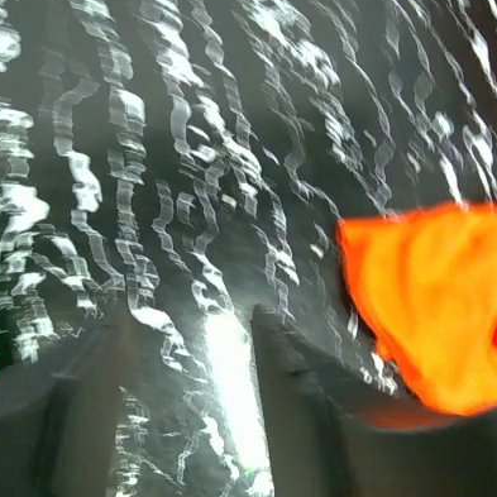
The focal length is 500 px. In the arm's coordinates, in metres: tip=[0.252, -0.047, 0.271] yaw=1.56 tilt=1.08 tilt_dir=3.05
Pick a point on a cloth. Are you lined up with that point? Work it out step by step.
Cloth: at (476, 297)
Where the gripper would land, going straight down: (142, 337)
Gap right in the picture ≈ 0.288 m
Gap up in the picture ≈ 0.038 m
Picture right, in the arm's axes = (cos(yaw), sin(yaw)) = (cos(1.56), sin(1.56)) = (0.011, 1.000)
Picture up, in the arm's axes = (-sin(yaw), cos(yaw)) = (-1.000, 0.011)
Move = gap right × picture right + gap up × picture up = 0.288 × (0.011, 1.000) + 0.038 × (-1.000, 0.011) = (-0.035, 0.288) m
Target = tip + move = (0.252, -0.047) + (-0.035, 0.288) = (0.217, 0.241) m
Length of the move = √((-0.035)² + 0.288²) = 0.290 m
Lined up (within 0.02 m)? 0.290 ≥ 0.02, so no
